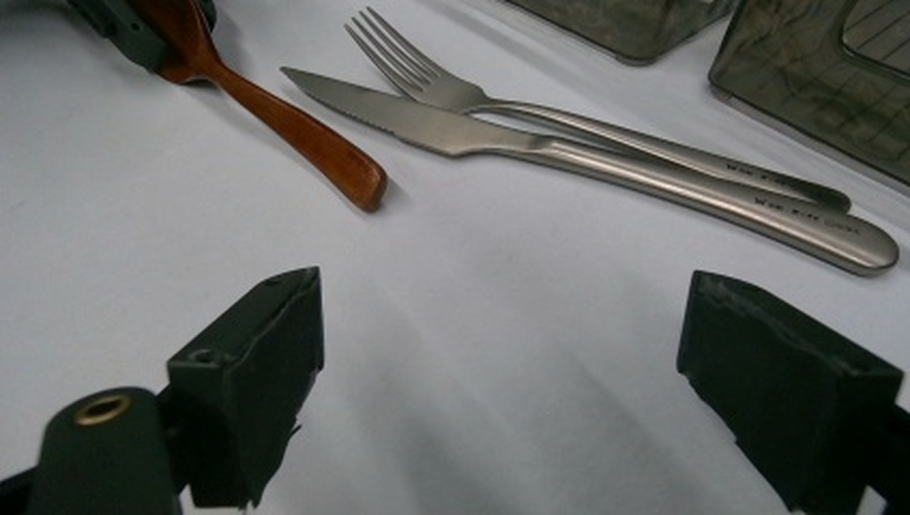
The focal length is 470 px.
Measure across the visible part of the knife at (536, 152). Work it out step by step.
Actual span: about 22.1 cm
Endpoints: (294, 82), (898, 257)
Span in pixels = sqrt((898 - 294)^2 + (257 - 82)^2) = 629 px
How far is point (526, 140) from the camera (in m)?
0.170
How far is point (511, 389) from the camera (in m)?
0.120
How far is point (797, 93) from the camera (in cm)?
16.1
